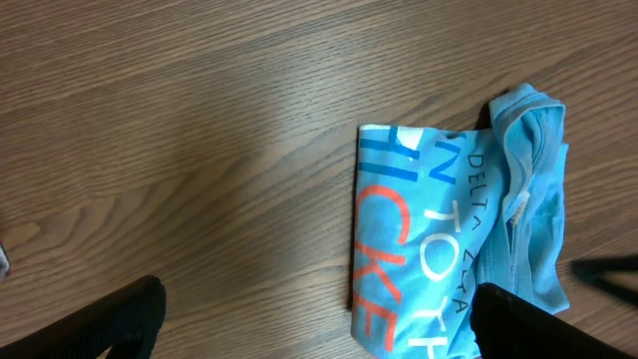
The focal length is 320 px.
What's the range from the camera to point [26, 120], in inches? Approximately 10.3 in.
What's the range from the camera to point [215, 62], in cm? Approximately 27.4 cm.
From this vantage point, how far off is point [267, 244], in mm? Approximately 303 mm.
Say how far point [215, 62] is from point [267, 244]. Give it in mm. Approximately 168 mm.
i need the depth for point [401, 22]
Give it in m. Approximately 0.289 m.
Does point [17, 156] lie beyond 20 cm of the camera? Yes.
